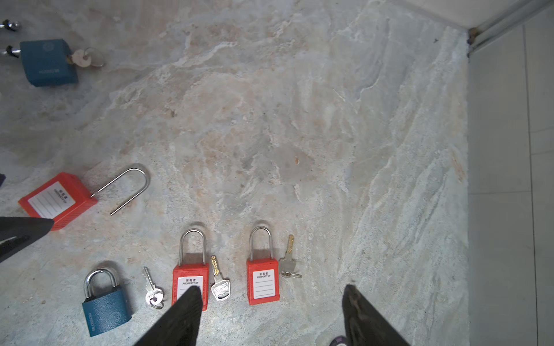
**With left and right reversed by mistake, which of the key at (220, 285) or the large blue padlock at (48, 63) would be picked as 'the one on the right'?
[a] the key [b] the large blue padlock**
b

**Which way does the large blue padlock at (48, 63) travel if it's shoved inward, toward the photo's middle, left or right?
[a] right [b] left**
a

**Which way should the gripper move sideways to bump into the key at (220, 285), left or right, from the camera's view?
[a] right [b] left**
b

